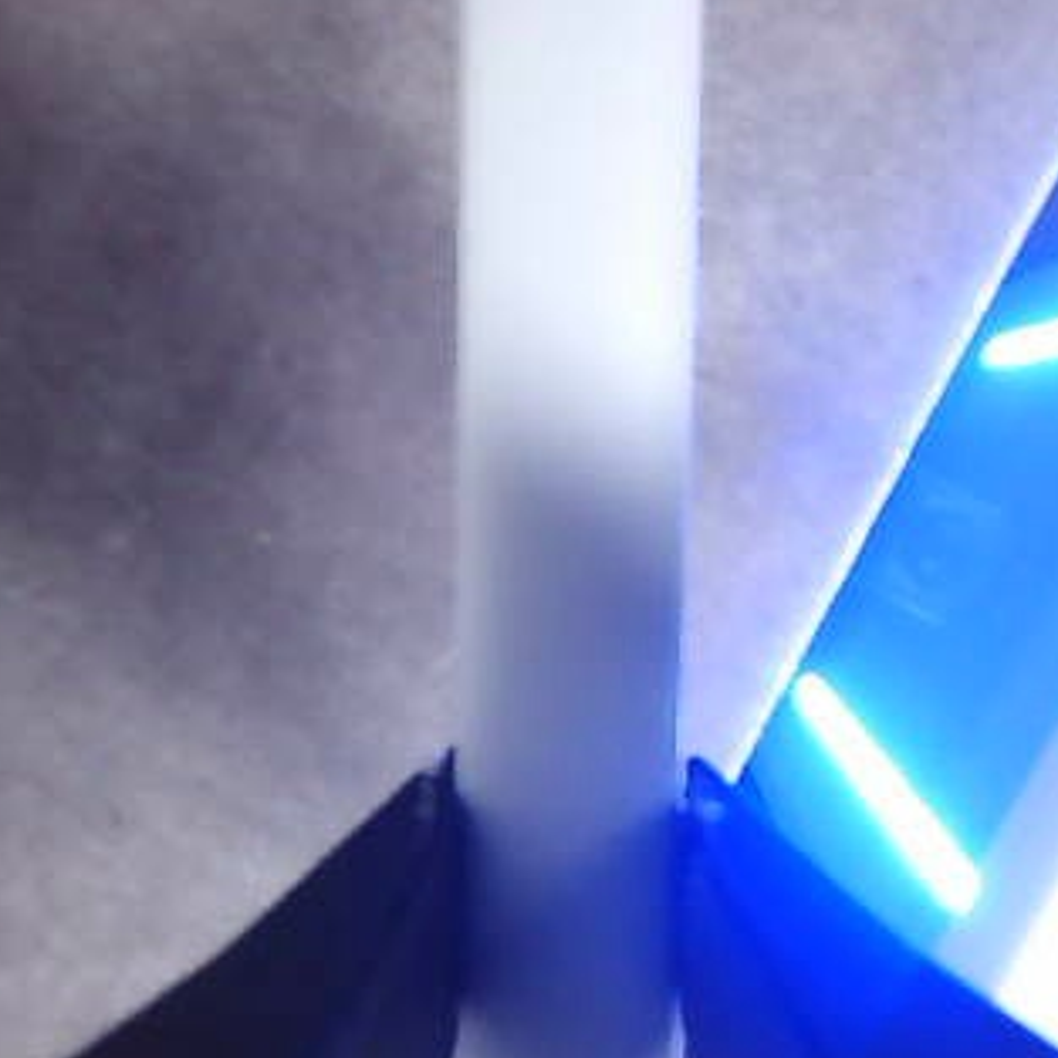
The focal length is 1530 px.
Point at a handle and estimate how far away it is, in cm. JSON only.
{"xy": [572, 363], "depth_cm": 11.0}
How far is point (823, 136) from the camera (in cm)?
20.9
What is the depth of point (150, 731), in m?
0.204
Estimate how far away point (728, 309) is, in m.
0.209
